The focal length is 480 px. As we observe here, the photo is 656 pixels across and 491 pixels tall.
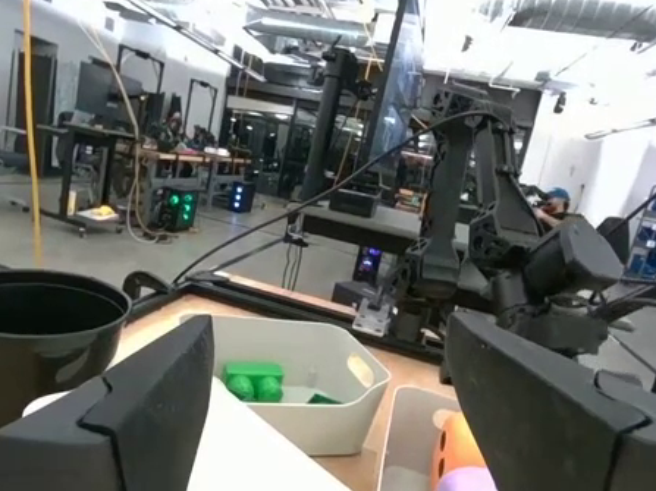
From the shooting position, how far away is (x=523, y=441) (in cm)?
8.1

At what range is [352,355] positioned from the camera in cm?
57.9

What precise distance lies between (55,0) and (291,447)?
20.344 ft

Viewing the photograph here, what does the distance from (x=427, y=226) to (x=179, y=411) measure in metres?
0.69

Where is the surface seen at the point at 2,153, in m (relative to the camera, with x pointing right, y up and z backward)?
(-3.231, 0.920, -4.399)

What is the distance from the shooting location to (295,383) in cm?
56.7

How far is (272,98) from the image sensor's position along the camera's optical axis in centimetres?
566.5

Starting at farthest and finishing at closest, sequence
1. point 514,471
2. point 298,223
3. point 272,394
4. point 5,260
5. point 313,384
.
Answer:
point 5,260 → point 298,223 → point 313,384 → point 272,394 → point 514,471

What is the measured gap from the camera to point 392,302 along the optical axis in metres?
0.82

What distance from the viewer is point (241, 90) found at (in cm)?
567.1

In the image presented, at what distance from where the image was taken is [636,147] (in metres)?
5.26

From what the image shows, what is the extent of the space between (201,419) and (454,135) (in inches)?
25.95

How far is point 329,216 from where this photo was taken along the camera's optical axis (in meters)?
1.22

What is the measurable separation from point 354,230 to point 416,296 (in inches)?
18.44

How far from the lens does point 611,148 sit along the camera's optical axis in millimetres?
5339

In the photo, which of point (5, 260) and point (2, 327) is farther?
point (5, 260)

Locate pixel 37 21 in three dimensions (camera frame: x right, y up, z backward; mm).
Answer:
(-3156, 2445, -4847)

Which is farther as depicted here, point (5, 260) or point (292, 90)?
point (292, 90)

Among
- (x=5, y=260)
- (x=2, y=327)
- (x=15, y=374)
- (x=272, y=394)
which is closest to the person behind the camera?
(x=15, y=374)

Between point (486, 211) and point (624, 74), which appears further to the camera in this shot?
point (624, 74)

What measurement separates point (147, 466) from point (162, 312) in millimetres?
668

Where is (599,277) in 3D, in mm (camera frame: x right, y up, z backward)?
(251, -30, -464)

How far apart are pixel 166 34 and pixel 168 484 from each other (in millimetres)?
6176
